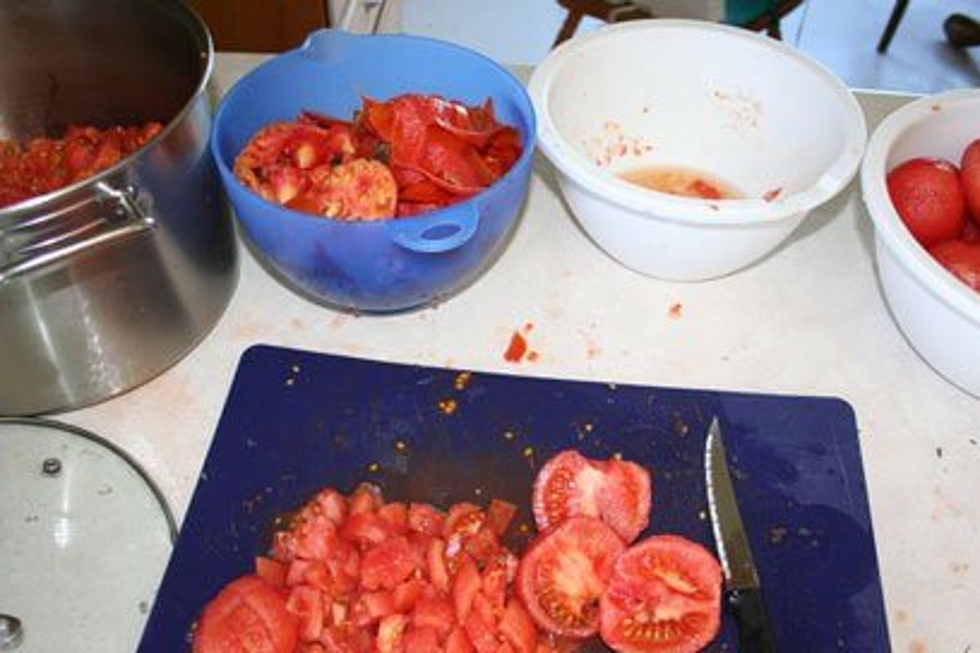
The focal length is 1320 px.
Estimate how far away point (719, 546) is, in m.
0.791
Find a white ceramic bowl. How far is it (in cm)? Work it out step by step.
Position in the image: (695, 130)
Opposite edges: (539, 121), (861, 159)
Apparent size = √((861 − 539)² + (159 − 121)²) = 324 px
Actual size ≈ 24.0 cm
Depth = focal length × actual size / apparent size = 1320 × 24.0 / 324 = 97.8 cm
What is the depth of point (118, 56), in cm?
91.0
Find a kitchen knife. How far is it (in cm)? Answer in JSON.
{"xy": [753, 632], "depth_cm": 75.2}
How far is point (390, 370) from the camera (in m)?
0.880
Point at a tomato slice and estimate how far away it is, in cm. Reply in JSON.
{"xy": [661, 601], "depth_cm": 76.5}
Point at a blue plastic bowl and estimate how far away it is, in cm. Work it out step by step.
Position in the image: (373, 243)
Opposite edges: (284, 54), (462, 286)
Apparent size = √((462 − 284)² + (286 − 54)²) = 292 px
Actual size ≈ 19.4 cm
Depth = focal length × actual size / apparent size = 1320 × 19.4 / 292 = 87.7 cm
